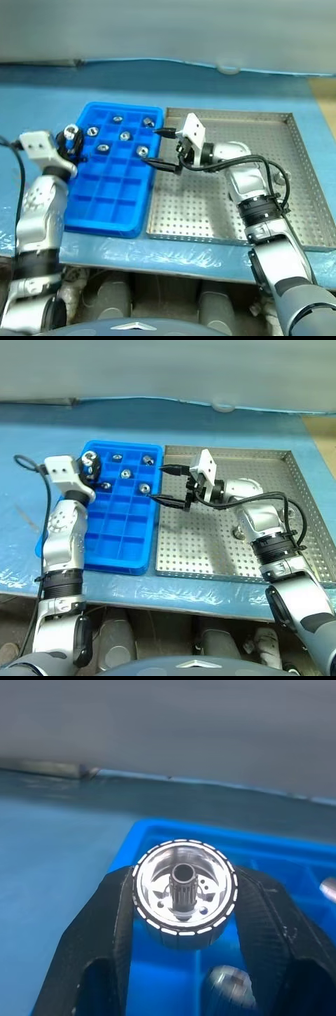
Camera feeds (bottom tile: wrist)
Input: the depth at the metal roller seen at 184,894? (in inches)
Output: 3.4in
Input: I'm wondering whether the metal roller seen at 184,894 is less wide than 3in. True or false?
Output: True
